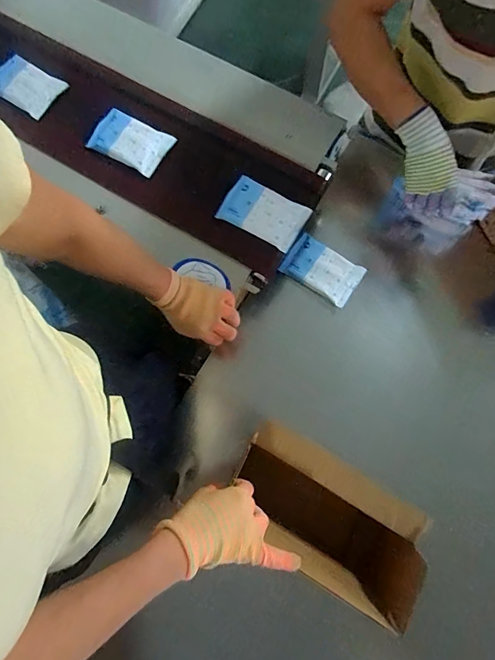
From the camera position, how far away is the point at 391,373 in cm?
77.6

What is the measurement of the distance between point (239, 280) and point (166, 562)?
40.0cm

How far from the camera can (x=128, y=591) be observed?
1.246 ft

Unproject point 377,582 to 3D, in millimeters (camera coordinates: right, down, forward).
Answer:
(167, 325, 514)

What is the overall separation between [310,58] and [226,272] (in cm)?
93.0

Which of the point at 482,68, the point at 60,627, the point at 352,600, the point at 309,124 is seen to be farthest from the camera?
the point at 309,124

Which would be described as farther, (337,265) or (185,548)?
(337,265)

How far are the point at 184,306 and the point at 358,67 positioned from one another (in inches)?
18.52

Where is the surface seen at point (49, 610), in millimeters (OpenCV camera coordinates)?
(-174, 246, 349)

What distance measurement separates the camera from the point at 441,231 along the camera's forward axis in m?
0.749

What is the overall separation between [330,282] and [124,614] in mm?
540

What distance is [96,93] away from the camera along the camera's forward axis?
714 millimetres

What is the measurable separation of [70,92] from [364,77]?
1.665 feet

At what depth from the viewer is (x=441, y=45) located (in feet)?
2.047

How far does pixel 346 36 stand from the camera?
625 millimetres

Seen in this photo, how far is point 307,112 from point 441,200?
11.01 inches

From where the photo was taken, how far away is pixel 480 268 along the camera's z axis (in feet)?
2.350

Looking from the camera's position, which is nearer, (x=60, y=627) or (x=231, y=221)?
(x=60, y=627)

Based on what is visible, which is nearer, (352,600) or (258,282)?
(352,600)

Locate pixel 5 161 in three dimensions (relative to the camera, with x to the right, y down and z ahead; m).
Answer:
(-0.144, -0.100, 0.237)

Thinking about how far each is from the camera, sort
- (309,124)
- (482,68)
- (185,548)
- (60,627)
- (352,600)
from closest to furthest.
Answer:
(60,627), (185,548), (352,600), (482,68), (309,124)

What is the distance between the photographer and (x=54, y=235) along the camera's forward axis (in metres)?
0.384

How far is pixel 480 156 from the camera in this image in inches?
29.06
